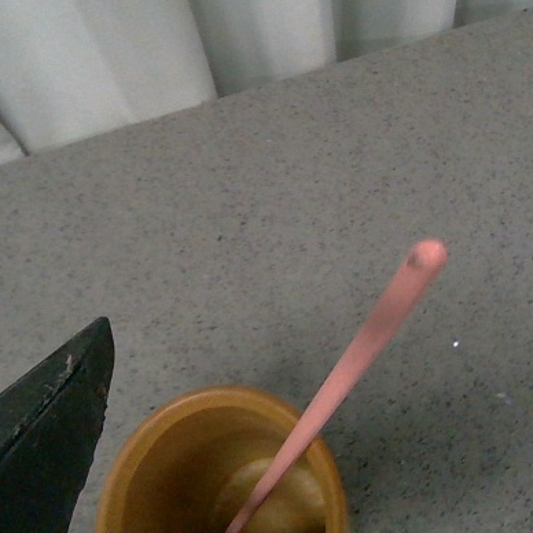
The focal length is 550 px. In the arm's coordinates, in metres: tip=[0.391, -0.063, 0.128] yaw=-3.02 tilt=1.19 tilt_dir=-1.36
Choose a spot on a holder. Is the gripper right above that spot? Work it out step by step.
Holder: at (146, 458)
Where the gripper would land: (382, 521)
Offset right in the picture ≈ -0.077 m
Offset up in the picture ≈ 0.004 m
Picture right, in the arm's axes = (cos(yaw), sin(yaw)) = (cos(-3.02), sin(-3.02)) = (-0.993, -0.121)
Picture up, in the arm's axes = (-sin(yaw), cos(yaw)) = (0.121, -0.993)
Move = offset right * picture right + offset up * picture up = -0.077 * (-0.993, -0.121) + 0.004 * (0.121, -0.993) = (0.077, 0.005) m
New position = tip + move = (0.391, -0.063) + (0.077, 0.005) = (0.468, -0.058) m
Distance to move = sqrt(0.077^2 + 0.005^2) = 0.077 m
Lined up (within 0.02 m)? 0.077 >= 0.02, so no
